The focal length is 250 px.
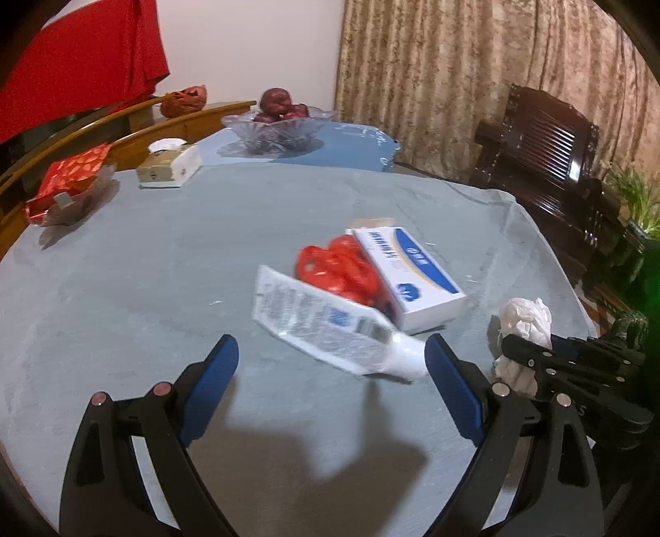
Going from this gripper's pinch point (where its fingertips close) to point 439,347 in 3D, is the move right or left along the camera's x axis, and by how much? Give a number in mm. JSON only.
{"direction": "right", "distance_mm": 45}

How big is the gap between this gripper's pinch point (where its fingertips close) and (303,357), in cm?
5.2

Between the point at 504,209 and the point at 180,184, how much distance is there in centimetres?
55.7

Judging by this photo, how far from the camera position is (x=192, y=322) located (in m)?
0.18

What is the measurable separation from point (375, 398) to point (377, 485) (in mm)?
60

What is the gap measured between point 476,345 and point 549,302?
0.13 metres

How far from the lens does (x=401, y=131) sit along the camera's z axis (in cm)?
189.7

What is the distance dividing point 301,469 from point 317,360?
77 millimetres

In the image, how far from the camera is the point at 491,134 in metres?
0.88

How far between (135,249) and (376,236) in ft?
0.95

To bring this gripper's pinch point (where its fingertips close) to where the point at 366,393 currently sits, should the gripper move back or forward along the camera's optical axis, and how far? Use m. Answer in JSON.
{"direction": "forward", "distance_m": 0.021}

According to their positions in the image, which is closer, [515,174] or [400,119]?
[515,174]

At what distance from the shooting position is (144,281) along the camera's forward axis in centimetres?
21.3

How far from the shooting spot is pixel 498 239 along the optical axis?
0.954ft

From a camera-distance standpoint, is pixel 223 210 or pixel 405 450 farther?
pixel 223 210

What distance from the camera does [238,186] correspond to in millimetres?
364

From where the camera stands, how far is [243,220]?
0.30 m

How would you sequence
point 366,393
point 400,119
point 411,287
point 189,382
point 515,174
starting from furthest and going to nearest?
point 400,119, point 515,174, point 411,287, point 366,393, point 189,382

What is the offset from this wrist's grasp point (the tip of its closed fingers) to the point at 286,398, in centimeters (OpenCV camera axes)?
(-2.9, 4.7, 1.6)

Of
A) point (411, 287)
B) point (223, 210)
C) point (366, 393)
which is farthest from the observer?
point (223, 210)

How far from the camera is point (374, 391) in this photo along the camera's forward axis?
15.3cm

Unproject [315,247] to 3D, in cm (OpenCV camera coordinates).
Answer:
(-1.4, -2.1, 22.1)

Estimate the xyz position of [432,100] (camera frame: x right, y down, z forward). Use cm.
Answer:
(80.8, -137.0, 158.6)

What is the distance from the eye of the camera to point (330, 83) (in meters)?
1.92

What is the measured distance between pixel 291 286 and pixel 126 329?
6.38 inches

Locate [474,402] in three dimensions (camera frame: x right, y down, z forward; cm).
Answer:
(4.6, 4.2, 6.4)

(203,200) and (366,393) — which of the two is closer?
(366,393)
